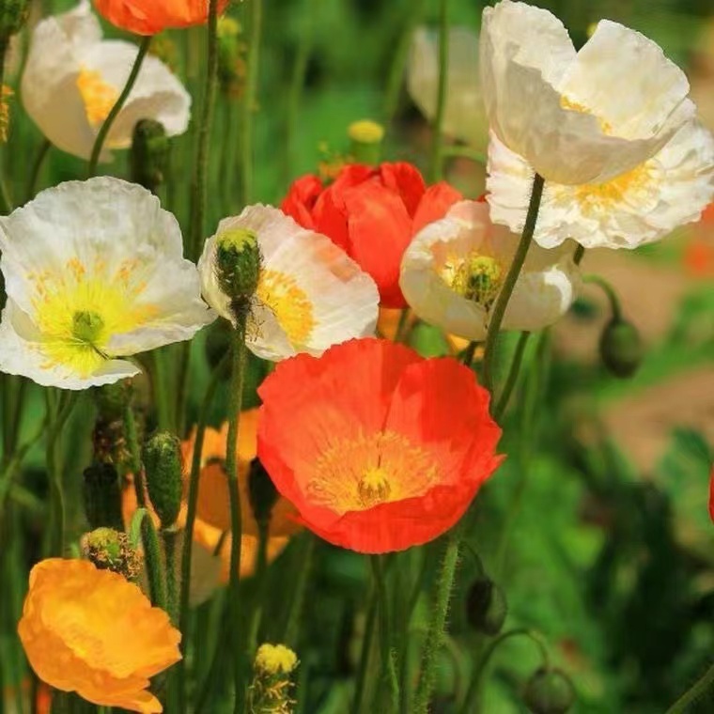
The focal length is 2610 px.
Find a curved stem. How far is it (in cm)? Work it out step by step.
Location: (193, 525)
Opposite edges: (181, 711), (226, 356)
Size in the image = √((226 − 181)² + (711 − 356)²) = 358 px
True size ≈ 10.7 cm
Distance = focal length × true size / size in the image = 2610 × 10.7 / 358 = 78.0 cm
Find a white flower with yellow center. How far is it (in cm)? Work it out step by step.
Location: (480, 272)
Opposite edges: (403, 261), (576, 293)
Size in the image = √((576 − 403)² + (293 − 261)²) = 176 px
True size ≈ 5.3 cm
Distance = focal length × true size / size in the image = 2610 × 5.3 / 176 = 78.6 cm
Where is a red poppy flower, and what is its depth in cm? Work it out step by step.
Location: (376, 443)
Opposite edges: (259, 419), (496, 466)
Size in the image = √((496 − 259)² + (466 − 419)²) = 242 px
True size ≈ 7.1 cm
Distance = focal length × true size / size in the image = 2610 × 7.1 / 242 = 76.6 cm
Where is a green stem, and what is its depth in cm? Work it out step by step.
Location: (511, 281)
Opposite edges: (485, 386), (541, 176)
Size in the image = √((541 − 485)² + (386 − 176)²) = 217 px
True size ≈ 6.2 cm
Distance = focal length × true size / size in the image = 2610 × 6.2 / 217 = 74.6 cm
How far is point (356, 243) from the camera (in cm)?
80.9
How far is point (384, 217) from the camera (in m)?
0.81
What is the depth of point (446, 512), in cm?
72.2
